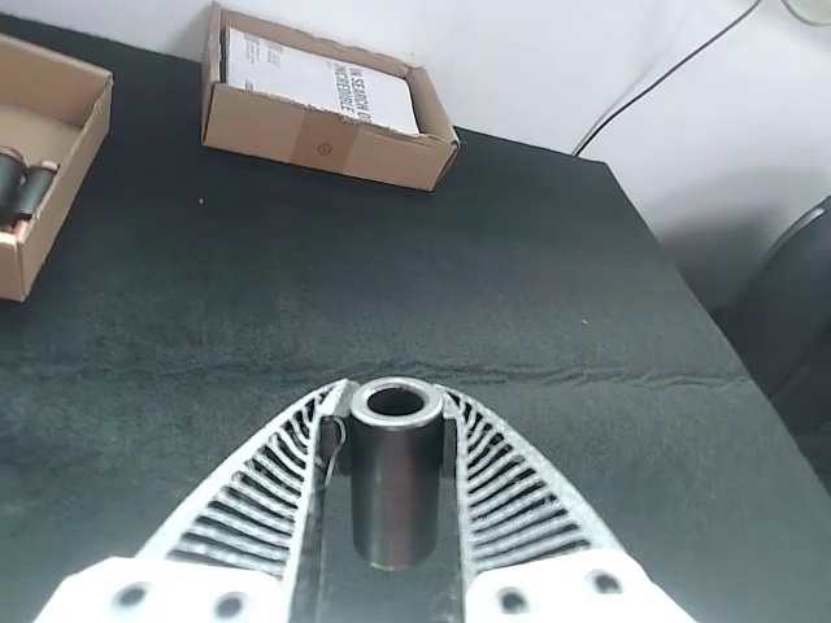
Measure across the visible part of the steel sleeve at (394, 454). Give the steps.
Real size ≈ 4.1 cm
Edges: (394, 378), (394, 569)
Size in pixels = 569 − 378 = 191 px
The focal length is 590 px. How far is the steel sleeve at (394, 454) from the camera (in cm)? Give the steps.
Distance = focal length × real size ÷ size in pixels = 590 × 4.1 ÷ 191 = 12.7 cm
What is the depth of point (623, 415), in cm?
42.3
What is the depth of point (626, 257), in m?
0.579
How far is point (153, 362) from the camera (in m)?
0.304
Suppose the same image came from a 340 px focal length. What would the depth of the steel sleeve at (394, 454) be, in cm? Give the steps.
Distance = focal length × real size ÷ size in pixels = 340 × 4.1 ÷ 191 = 7.3 cm
